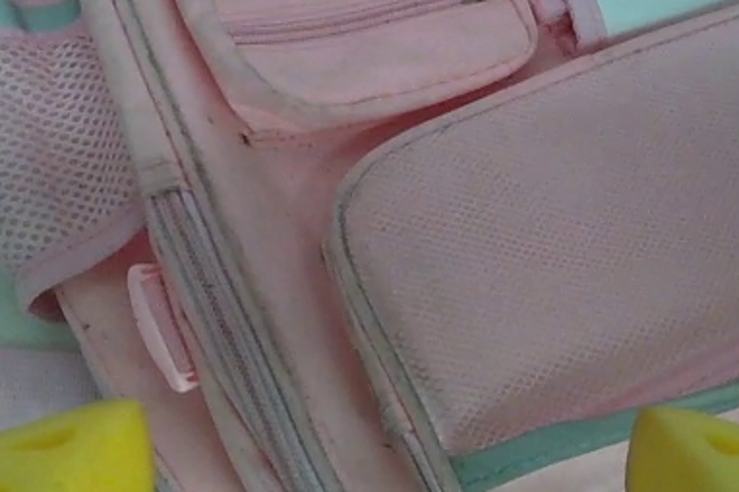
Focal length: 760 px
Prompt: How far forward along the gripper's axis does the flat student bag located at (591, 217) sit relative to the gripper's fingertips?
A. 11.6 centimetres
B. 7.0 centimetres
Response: A

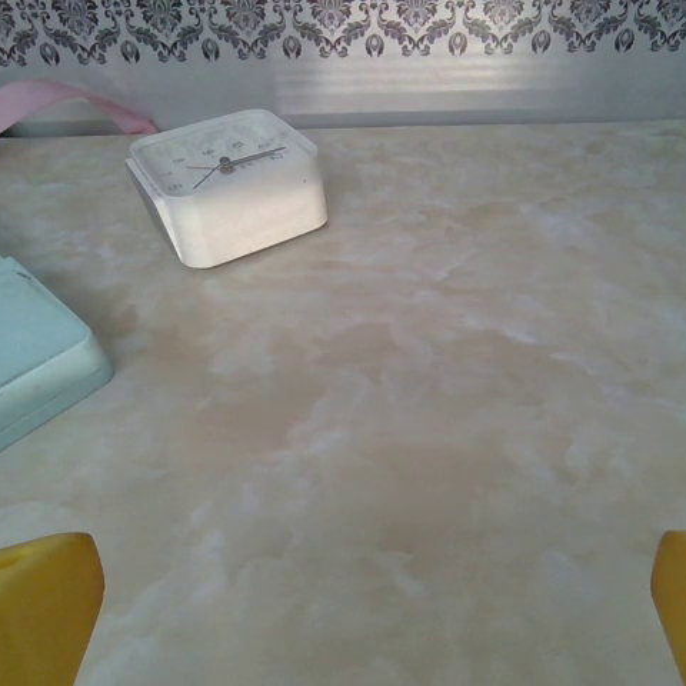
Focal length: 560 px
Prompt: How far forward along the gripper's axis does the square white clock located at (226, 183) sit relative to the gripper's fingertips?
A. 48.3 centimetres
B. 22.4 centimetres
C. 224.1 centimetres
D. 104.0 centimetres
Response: B

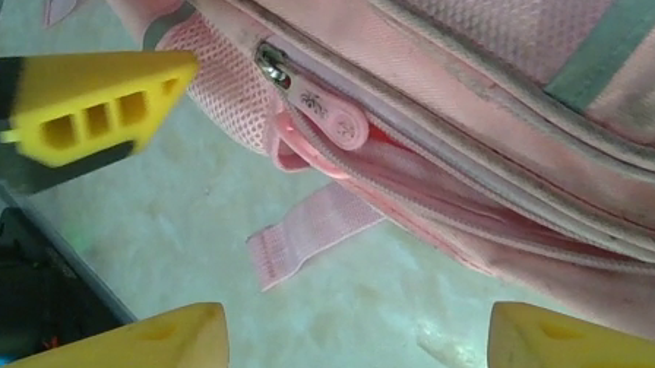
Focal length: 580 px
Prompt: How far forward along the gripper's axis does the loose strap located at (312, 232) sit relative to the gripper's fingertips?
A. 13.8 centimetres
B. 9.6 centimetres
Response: A

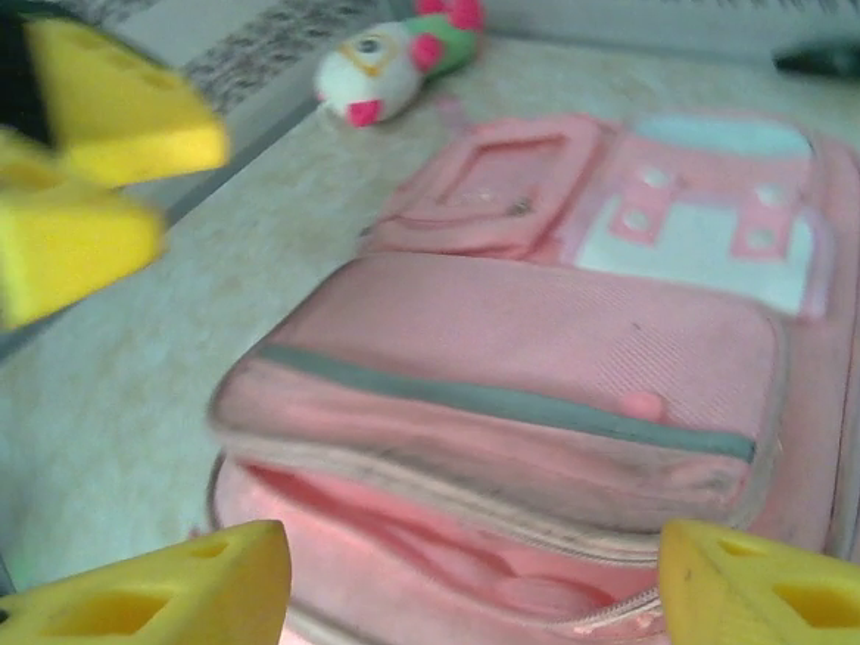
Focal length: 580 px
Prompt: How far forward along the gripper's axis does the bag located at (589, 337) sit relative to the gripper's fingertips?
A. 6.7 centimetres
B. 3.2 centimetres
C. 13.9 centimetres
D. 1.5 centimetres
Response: C

